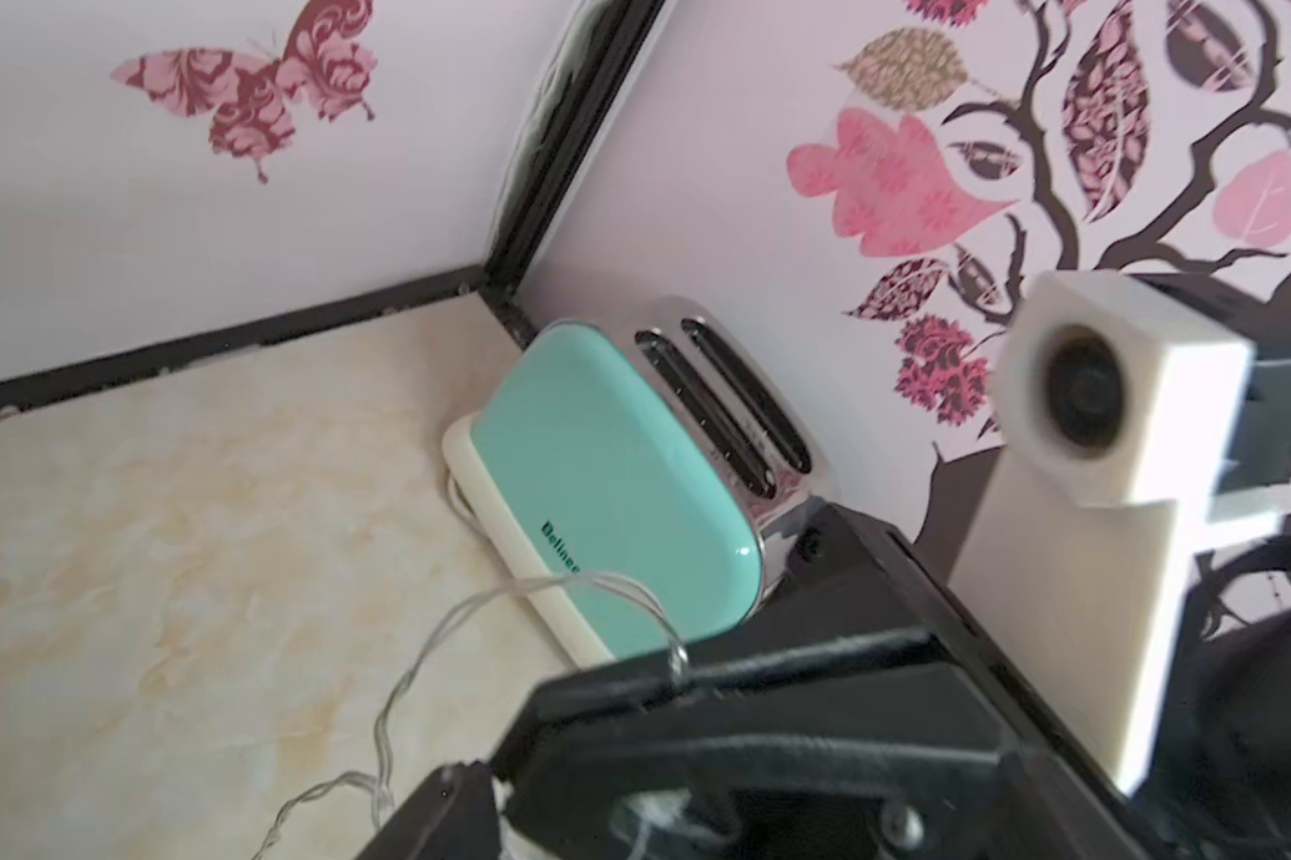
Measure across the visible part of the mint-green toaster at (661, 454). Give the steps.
Real span ~ 22.0 cm
Edge pixels: (550, 573), (750, 359)
Span in pixels = sqrt((750 - 550)**2 + (573 - 359)**2) = 293 px
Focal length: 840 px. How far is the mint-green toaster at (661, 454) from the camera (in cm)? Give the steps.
Depth = focal length * real span / span in pixels = 840 * 22.0 / 293 = 63.1 cm
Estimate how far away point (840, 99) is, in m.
0.679
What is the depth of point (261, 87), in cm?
58.3
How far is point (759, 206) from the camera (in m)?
0.744
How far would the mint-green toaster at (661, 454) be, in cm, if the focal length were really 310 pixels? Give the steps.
Depth = focal length * real span / span in pixels = 310 * 22.0 / 293 = 23.3 cm
